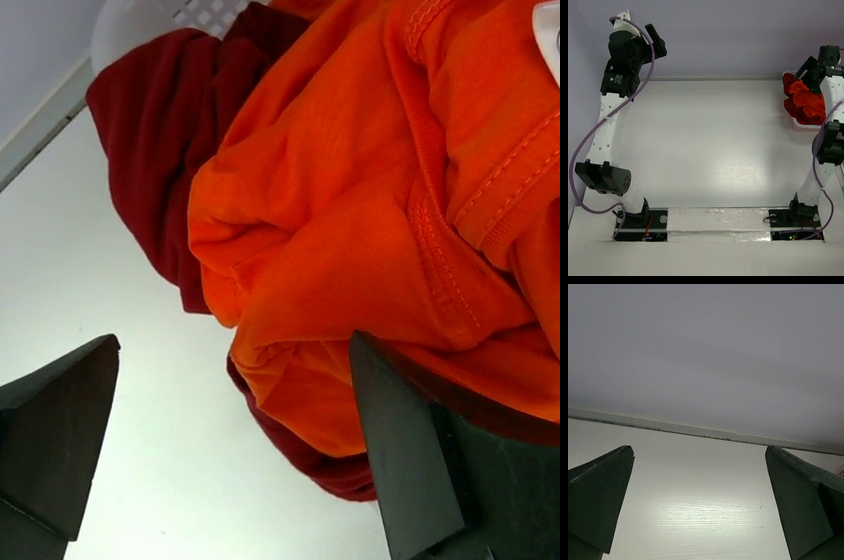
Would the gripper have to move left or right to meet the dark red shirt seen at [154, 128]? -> Left
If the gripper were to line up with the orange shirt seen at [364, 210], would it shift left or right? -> Right
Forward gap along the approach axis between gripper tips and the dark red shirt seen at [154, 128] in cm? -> About 11.3 cm
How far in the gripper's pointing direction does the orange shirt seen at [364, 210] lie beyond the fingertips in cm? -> About 4.5 cm
